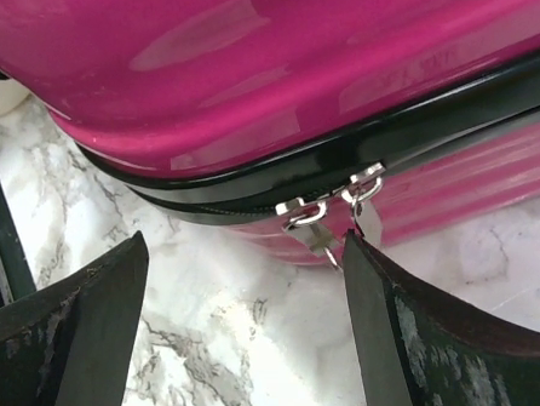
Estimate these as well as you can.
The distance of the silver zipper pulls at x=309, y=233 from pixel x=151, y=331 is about 167 millimetres.
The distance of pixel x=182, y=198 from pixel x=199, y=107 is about 33 millimetres.
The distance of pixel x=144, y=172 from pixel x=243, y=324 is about 151 millimetres.
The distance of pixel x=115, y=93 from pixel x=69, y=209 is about 266 millimetres.
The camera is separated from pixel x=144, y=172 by 126 millimetres.
